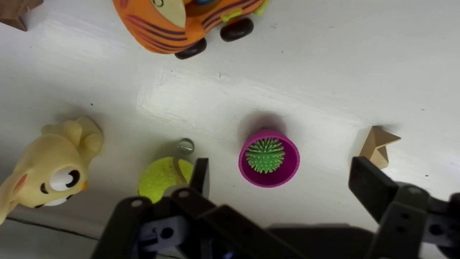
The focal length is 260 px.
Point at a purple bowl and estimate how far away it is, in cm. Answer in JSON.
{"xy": [290, 172], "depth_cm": 26.3}
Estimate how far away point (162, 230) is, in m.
0.112
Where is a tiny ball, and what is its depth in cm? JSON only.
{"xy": [265, 155], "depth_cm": 26.4}
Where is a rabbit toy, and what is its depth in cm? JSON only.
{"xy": [53, 169], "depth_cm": 20.3}
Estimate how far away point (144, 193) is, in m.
0.248
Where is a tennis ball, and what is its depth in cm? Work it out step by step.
Position in the image: (163, 178)
Edges: (137, 192), (188, 162)
Apparent size = √((188 − 137)² + (192 − 162)²) = 59 px
Real size ≈ 5.6 cm
Distance = focal length × real size / apparent size = 260 × 5.6 / 59 = 24.7 cm
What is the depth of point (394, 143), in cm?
28.0
